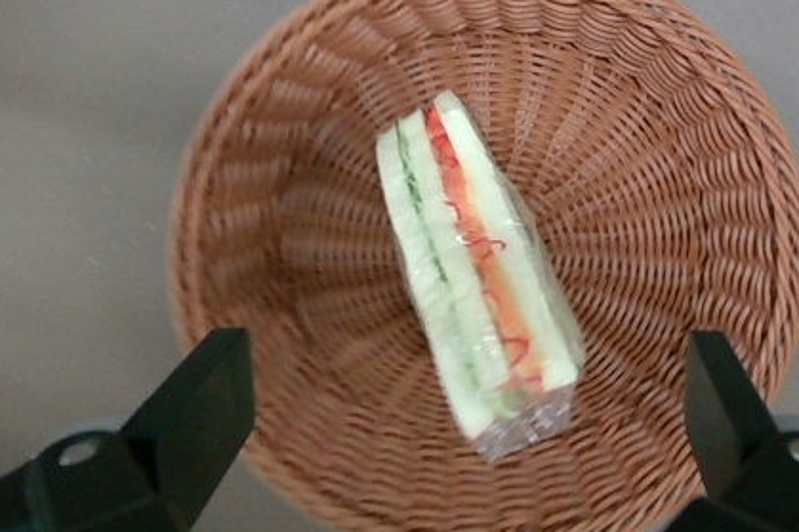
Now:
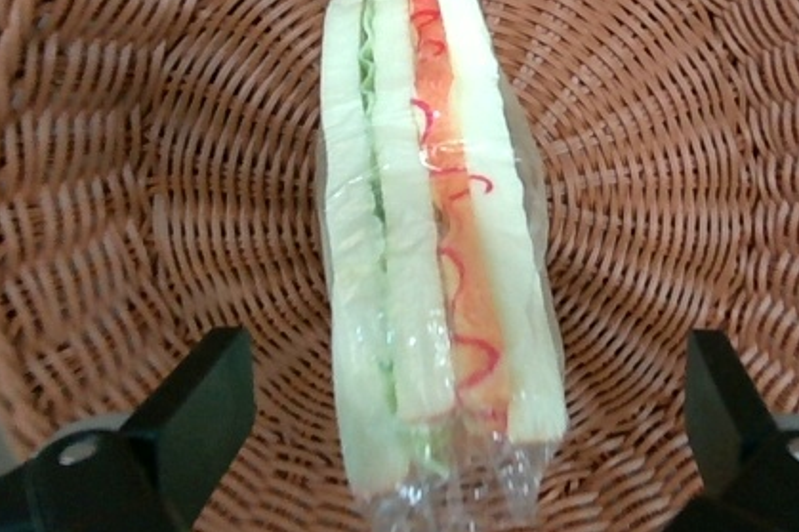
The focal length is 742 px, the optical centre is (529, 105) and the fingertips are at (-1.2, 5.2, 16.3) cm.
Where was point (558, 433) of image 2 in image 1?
[572, 379]
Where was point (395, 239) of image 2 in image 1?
[456, 291]
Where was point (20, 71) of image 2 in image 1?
[209, 191]
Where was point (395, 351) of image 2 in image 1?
[471, 356]
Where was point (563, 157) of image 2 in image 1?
[556, 201]
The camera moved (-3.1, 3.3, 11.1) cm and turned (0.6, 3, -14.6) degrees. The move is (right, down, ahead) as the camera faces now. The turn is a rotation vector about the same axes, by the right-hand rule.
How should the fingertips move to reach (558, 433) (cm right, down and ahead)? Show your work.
In image 1: (572, 379)
Lens distortion: small
Corrected for the turn = (572, 379) rotated by (-0.6, -3, 14.6) degrees = (462, 385)
Disparity in x = 462 - 558 = -96 px
Pixels from centre = 462 - 529 = -67 px
Depth = (focal length * move right - pixels from centre * move ahead) / disparity = (742 * (-3.1) - (-67) * 11.1) / (-96) = (-2300.2 - (-743.7)) / (-96) = -1556.5 / (-96) = 16.2 cm
Right of the camera = (x - centre x) * depth / focal length = (558 - 529) * 16.2 / 742 = 0.6 cm
Down from the camera = (y - centre y) * depth / focal length = (433 - 105) * 16.2 / 742 = 7.2 cm
From the fingertips = (right, down, depth) - fingertips = (0.6, 7.2, 16.2) - (-1.2, 5.2, 16.3) = (1.8, 2.0, -0.1) cm
Between the fingers? no
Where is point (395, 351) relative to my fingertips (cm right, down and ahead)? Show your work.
In image 1: (471, 356)
Lens distortion: small, but the parallax is too slight for a reliable depth
Depth by eye: about 15.6 cm
Right of the camera = (x - centre x) * depth / focal length = (395 - 529) * 15.6 / 742 = -2.8 cm
Down from the camera = (y - centre y) * depth / focal length = (351 - 105) * 15.6 / 742 = 5.2 cm
From the fingertips = (right, down, depth) - fingertips = (-2.8, 5.2, 15.6) - (-1.2, 5.2, 16.3) = (-1.6, 0.0, -0.7) cm
Between the fingers? yes
